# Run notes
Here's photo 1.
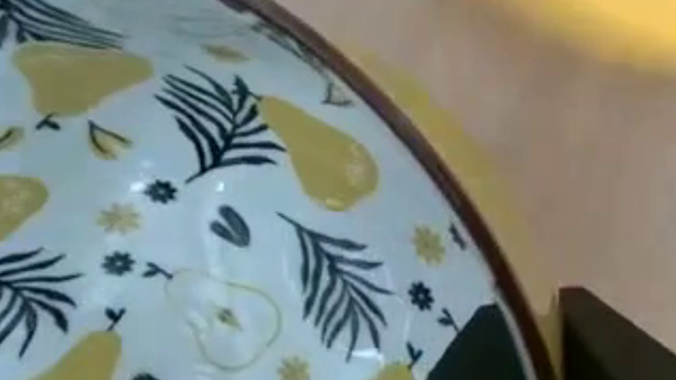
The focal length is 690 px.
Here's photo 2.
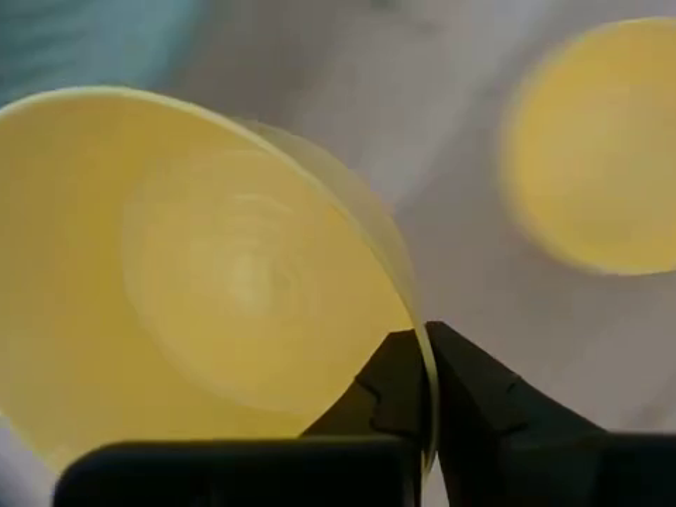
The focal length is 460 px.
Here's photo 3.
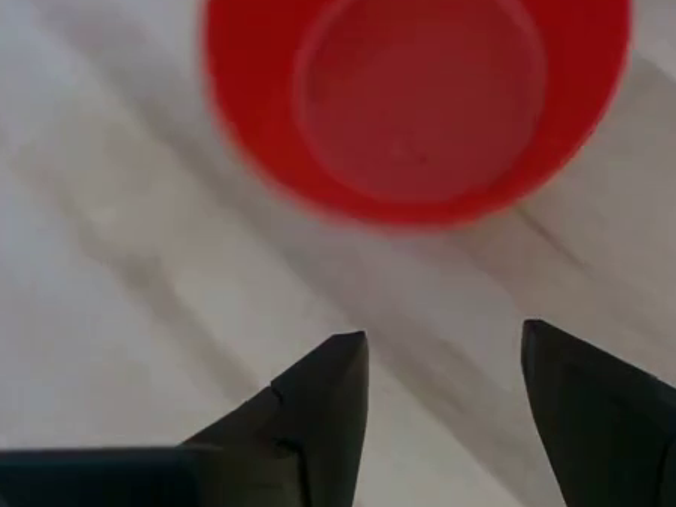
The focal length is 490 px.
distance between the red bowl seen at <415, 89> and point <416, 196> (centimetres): 4.0
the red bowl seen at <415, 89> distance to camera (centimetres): 17.8
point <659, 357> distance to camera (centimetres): 14.8
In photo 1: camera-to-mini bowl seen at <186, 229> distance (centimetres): 14.5
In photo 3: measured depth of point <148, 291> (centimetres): 19.7
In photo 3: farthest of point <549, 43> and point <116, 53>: point <116, 53>
